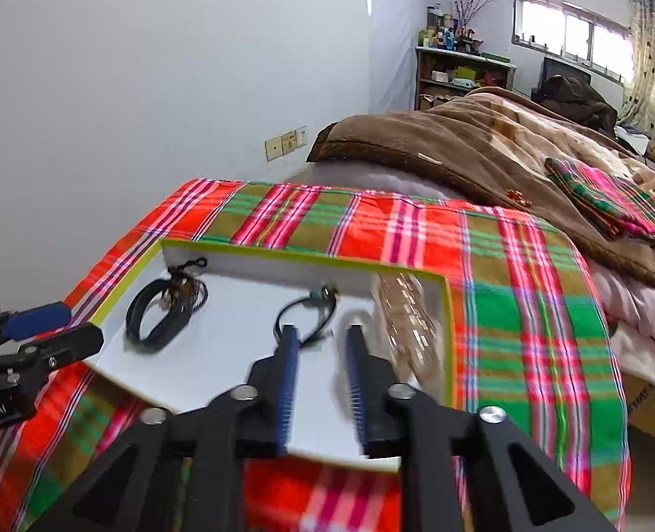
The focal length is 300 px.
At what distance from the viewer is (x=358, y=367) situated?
0.091 meters

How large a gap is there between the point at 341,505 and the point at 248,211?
0.316 metres

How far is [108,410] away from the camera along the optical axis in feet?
0.553

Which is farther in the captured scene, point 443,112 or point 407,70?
point 407,70

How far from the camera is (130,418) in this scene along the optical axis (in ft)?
0.548

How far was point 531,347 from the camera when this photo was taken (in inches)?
7.87

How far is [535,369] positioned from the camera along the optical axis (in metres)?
0.185

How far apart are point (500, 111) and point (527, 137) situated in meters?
0.222

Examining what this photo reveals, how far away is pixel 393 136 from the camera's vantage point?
1.533ft

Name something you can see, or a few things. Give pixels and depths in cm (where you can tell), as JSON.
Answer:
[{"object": "brown blanket", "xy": [492, 153], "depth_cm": 50.7}, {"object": "folded plaid cloth", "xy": [613, 206]}, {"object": "green pendant", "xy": [322, 294], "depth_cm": 24.1}]

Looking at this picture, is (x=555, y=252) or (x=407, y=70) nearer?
(x=555, y=252)

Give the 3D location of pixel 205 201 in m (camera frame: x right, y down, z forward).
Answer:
(-0.164, -0.088, 0.374)

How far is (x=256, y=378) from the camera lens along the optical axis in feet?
0.287

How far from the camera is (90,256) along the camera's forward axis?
2.301ft

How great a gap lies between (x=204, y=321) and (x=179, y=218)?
18.4 cm

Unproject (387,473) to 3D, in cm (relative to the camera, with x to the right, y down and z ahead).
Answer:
(3.7, 12.5, 14.6)

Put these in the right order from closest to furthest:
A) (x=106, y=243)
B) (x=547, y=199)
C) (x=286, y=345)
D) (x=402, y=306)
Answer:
1. (x=286, y=345)
2. (x=402, y=306)
3. (x=547, y=199)
4. (x=106, y=243)

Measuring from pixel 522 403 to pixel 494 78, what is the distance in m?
2.186
